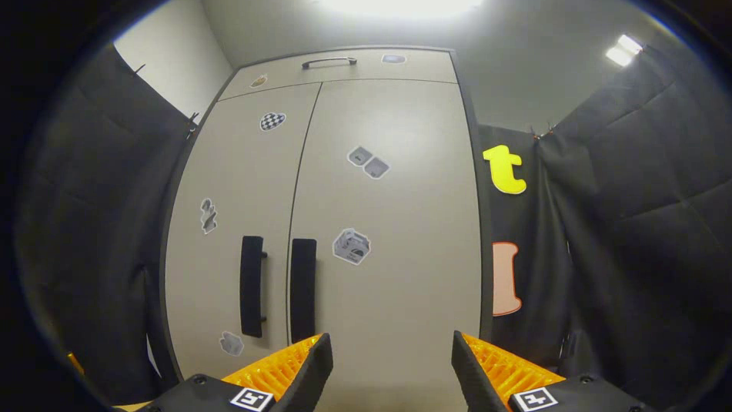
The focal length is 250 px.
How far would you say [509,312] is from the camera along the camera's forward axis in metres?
0.75

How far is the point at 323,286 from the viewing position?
29.4cm

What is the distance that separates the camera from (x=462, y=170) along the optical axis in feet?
1.07

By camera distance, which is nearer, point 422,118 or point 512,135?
point 422,118

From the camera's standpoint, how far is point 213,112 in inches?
17.16

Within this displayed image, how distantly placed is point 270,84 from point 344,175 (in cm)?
32.5

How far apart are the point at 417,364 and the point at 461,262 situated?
6.35 inches

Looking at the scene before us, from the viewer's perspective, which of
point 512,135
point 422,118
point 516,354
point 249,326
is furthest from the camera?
point 512,135

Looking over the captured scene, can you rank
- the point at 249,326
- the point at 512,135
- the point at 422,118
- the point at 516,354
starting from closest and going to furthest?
the point at 249,326 < the point at 422,118 < the point at 516,354 < the point at 512,135

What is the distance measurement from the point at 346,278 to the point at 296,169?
192 mm

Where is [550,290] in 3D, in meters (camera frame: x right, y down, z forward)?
(0.726, 0.364, 0.725)

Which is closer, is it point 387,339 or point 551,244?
point 387,339

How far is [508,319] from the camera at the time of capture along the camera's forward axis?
74.6cm

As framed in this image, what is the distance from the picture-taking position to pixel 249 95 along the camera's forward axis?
0.44m

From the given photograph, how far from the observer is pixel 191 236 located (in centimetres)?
34.0

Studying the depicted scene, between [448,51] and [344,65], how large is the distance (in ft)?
0.79

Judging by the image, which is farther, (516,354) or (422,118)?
(516,354)

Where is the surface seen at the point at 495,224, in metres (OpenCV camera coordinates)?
(0.508, 0.074, 0.882)

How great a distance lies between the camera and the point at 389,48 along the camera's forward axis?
46.2cm

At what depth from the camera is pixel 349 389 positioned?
242 mm

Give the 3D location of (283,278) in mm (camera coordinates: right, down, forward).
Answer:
(-112, 105, 304)

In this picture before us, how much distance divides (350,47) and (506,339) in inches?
47.04

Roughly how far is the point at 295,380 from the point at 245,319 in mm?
226
